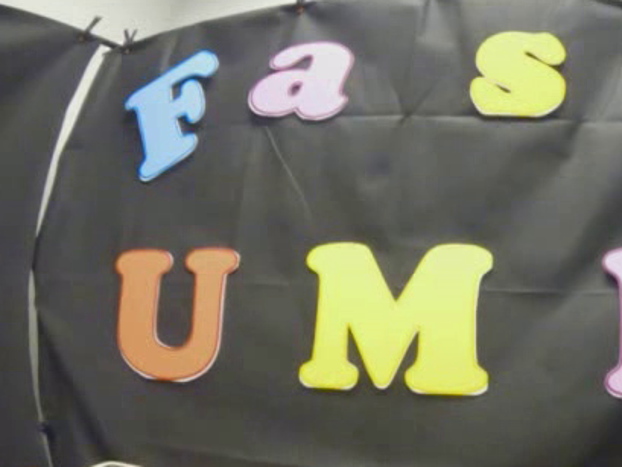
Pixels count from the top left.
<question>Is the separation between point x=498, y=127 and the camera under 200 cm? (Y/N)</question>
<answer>Y.</answer>
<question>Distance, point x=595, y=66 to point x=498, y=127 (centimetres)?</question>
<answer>29.3 cm.</answer>
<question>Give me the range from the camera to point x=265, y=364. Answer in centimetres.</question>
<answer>90.8 cm.</answer>
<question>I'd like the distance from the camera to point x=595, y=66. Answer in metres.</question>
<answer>0.884 m.</answer>
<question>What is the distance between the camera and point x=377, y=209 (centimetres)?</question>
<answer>93.9 cm.</answer>
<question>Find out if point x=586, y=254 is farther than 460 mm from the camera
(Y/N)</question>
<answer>Y.</answer>
